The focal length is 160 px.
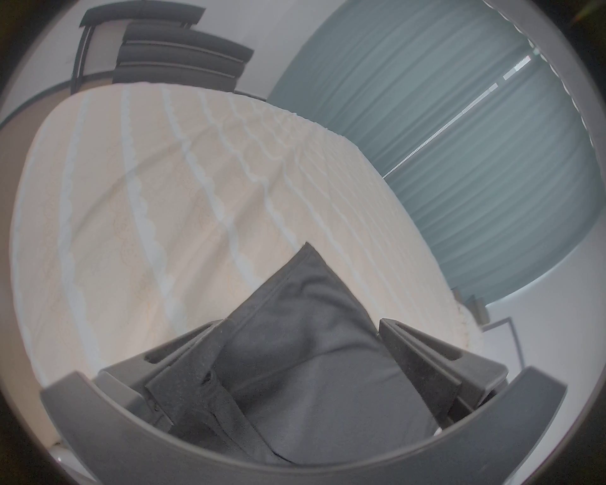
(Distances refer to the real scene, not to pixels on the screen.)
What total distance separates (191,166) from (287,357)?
0.770ft

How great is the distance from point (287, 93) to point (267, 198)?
209.7 centimetres

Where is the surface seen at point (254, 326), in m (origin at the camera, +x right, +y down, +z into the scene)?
(-0.042, 0.073, 0.131)

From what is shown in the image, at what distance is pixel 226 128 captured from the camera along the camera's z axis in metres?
0.244

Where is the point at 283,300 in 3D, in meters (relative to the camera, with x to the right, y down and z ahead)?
(-0.019, 0.059, 0.161)

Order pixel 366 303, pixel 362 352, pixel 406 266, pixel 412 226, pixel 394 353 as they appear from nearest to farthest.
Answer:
pixel 394 353, pixel 362 352, pixel 366 303, pixel 406 266, pixel 412 226

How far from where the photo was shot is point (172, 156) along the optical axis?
15.4cm

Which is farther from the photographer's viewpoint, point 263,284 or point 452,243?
point 452,243

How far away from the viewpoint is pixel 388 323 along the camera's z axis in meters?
0.082

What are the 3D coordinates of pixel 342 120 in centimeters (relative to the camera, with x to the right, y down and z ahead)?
(38.1, -116.4, 131.8)

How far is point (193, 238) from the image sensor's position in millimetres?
134

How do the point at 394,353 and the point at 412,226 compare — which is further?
the point at 412,226

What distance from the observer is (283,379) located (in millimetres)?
118

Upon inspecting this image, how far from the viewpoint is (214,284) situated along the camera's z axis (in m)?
0.129

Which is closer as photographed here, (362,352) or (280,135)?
(362,352)

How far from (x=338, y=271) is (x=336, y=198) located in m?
0.186

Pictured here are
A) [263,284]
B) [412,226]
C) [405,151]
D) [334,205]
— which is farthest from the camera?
[405,151]

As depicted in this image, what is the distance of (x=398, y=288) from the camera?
351 mm

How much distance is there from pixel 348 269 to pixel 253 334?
17.9 centimetres

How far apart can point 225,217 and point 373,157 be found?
1.534m

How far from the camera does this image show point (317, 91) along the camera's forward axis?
1.315m

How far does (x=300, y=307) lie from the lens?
16.8cm

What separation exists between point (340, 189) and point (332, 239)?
0.194 m
